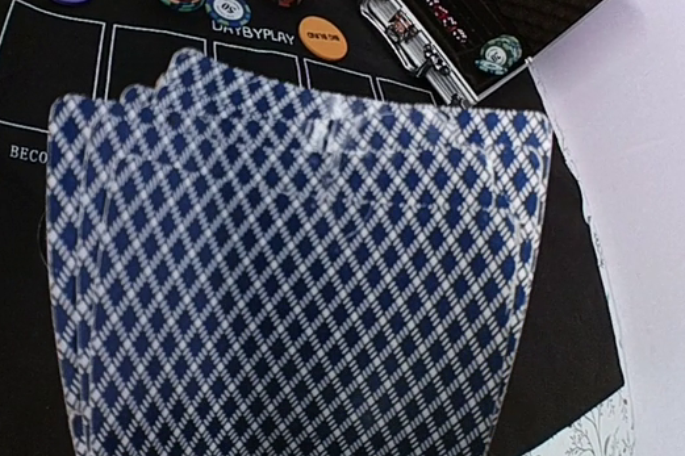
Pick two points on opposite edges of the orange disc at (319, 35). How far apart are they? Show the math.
Actual size ≈ 5.0 cm
Edge pixels: (303, 19), (342, 58)
Size in the image = √((342 - 303)² + (58 - 19)²) = 55 px
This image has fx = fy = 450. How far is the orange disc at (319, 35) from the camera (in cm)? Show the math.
Depth = focal length · actual size / size in the image = 450 · 5.0 / 55 = 40.9 cm
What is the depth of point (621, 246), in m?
0.46
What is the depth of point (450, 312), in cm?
5.4
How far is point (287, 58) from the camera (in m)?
0.35
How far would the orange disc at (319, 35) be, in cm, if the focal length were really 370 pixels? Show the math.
Depth = focal length · actual size / size in the image = 370 · 5.0 / 55 = 33.6 cm
